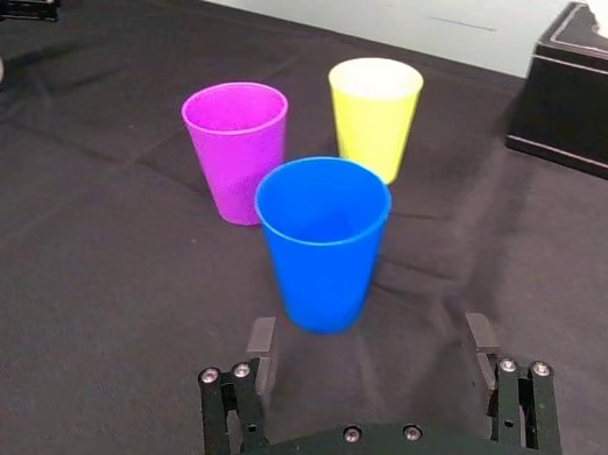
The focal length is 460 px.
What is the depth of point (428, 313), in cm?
26.6
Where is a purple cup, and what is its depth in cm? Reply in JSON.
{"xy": [234, 146], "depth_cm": 26.5}
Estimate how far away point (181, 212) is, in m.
0.328
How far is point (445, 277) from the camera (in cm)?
28.7
